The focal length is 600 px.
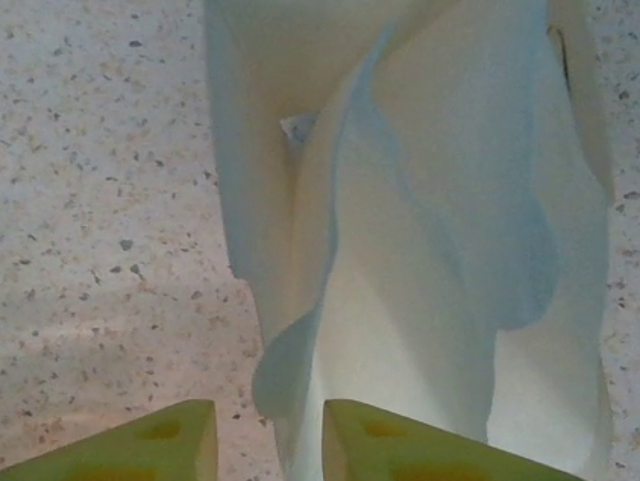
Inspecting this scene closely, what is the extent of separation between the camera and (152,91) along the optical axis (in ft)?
0.646

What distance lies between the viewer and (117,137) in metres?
0.197

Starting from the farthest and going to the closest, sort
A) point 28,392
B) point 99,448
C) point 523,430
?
point 28,392 > point 523,430 > point 99,448

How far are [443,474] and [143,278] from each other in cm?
14.1

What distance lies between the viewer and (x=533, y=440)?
0.572 feet

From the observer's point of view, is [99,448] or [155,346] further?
[155,346]

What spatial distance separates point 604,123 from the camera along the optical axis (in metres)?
0.186

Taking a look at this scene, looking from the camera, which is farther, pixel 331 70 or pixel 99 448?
pixel 331 70

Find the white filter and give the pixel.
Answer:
(439, 188)

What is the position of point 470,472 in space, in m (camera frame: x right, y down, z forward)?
(0.018, 0.027, 0.073)

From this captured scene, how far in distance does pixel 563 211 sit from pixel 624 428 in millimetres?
64

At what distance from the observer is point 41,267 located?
0.644 feet

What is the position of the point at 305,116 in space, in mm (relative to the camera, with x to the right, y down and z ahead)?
(-5, -40, 192)

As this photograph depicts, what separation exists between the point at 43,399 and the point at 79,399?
13 mm

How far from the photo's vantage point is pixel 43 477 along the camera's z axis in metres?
0.066

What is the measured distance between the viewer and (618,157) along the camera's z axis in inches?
7.30

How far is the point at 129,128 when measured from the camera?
0.197 m

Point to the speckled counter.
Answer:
(2, 67)

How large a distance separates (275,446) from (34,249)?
10.5 cm
